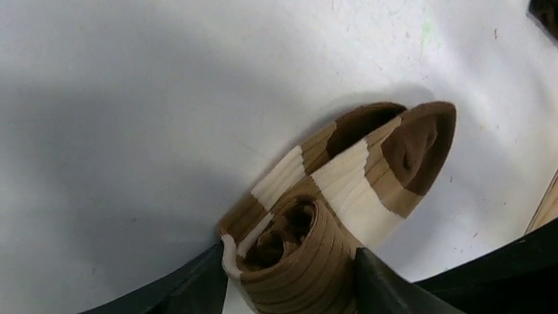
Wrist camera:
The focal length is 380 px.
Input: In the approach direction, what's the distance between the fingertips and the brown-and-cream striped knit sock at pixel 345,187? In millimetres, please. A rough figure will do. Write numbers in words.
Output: twenty-eight millimetres
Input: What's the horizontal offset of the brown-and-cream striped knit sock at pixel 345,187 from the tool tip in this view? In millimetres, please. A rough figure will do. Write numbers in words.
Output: twenty-three millimetres to the right
